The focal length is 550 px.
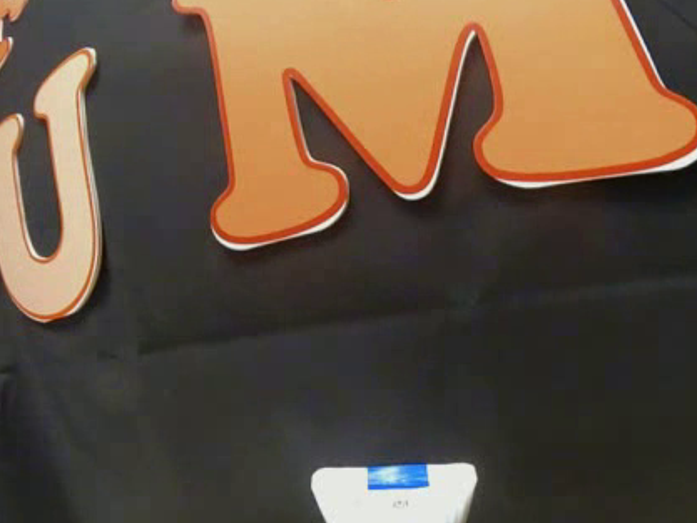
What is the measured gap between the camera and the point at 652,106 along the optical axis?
0.277m

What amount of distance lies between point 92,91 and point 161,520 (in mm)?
524

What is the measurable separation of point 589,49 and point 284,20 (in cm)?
22.0

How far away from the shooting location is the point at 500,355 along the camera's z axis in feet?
1.100

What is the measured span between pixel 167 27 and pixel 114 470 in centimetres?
52.5

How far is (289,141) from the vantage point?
0.382 m

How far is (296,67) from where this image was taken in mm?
375

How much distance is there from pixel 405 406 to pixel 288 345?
0.343ft

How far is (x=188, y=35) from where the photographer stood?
0.423 meters

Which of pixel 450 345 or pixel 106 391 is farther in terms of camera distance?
pixel 106 391

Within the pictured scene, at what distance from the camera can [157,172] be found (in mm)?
446

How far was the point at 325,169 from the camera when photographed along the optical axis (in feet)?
1.219

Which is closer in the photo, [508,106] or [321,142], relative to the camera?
[508,106]

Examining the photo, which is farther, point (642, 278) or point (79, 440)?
point (79, 440)

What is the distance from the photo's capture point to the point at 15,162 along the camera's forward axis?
1.856ft

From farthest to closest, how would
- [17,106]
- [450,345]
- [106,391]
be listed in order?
[17,106] → [106,391] → [450,345]

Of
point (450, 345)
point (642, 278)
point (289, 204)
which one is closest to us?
point (642, 278)

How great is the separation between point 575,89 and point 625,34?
5.9cm

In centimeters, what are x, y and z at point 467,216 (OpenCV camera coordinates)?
(7.4, -3.4, 33.6)

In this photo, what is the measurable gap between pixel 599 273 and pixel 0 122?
71.7 cm

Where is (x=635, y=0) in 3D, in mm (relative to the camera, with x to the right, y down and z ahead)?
(176, -208, 276)

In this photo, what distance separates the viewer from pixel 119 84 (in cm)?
46.3

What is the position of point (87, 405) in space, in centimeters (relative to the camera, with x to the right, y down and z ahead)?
(-29.8, 16.7, 53.2)
